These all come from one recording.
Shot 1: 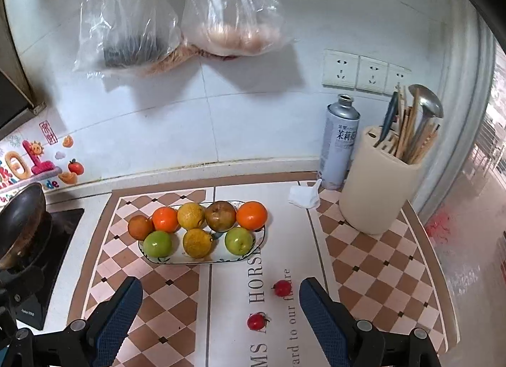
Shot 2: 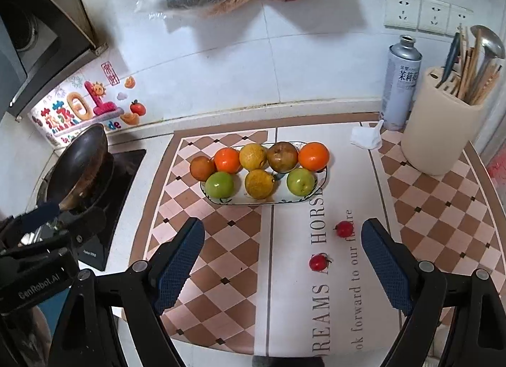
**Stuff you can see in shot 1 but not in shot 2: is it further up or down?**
up

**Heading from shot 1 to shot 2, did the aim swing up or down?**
down

